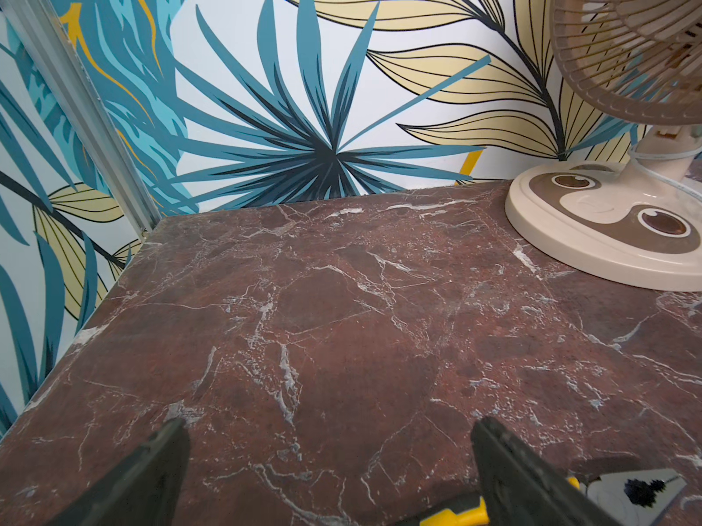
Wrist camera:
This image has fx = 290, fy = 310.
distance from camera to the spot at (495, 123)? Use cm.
43.3 cm

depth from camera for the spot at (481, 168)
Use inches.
18.5 in

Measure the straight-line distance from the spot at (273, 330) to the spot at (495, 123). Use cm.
40.2 cm

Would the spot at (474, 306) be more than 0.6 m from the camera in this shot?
nope

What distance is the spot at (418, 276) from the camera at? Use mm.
314 mm

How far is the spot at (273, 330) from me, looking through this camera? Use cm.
27.2 cm

